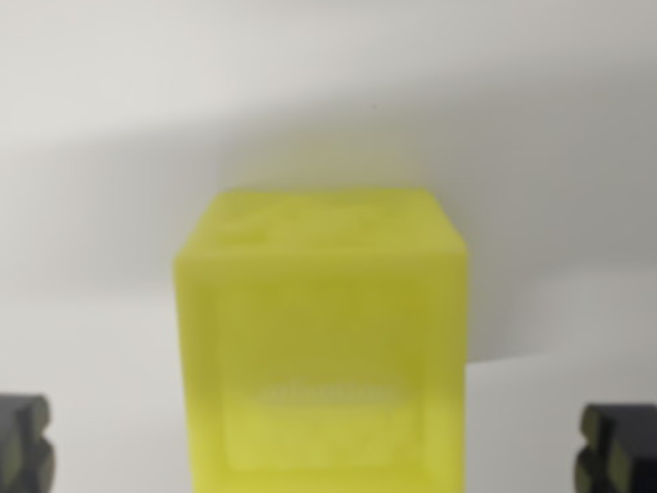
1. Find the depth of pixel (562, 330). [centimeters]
around 18.0 cm
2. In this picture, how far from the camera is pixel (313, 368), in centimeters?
around 12.8 cm
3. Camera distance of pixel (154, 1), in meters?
around 0.157 m
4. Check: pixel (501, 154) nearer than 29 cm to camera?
yes
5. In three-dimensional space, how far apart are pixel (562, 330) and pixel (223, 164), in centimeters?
around 9.9 cm
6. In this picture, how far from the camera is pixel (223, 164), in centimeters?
around 16.8 cm
